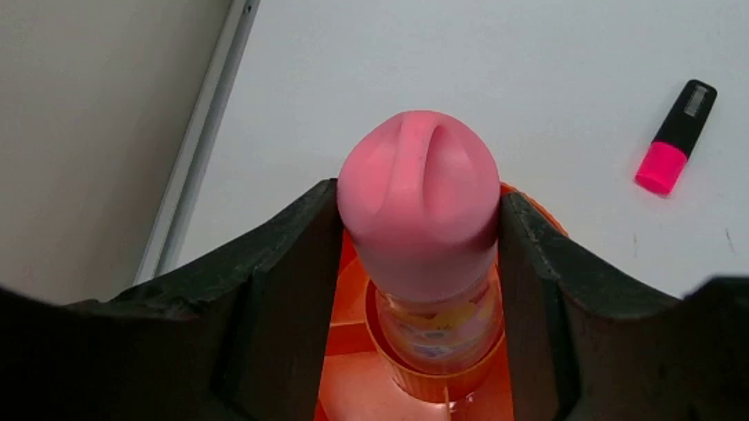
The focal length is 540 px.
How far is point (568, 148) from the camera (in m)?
0.40
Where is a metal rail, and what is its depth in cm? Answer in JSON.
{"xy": [206, 123], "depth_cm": 43.6}
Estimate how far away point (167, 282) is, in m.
0.08
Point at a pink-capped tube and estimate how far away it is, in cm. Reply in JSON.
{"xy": [418, 185], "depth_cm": 12.2}
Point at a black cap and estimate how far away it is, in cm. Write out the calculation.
Location: (676, 137)
Edges: (672, 108), (704, 124)
Size in pixels = √((704 - 672)² + (124 - 108)²) = 36 px
Actual size ≈ 2.6 cm
Distance = focal length × actual size / size in pixels = 540 × 2.6 / 36 = 39.0 cm
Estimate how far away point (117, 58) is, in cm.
37.3
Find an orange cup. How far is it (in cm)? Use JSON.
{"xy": [362, 414], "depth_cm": 28.0}
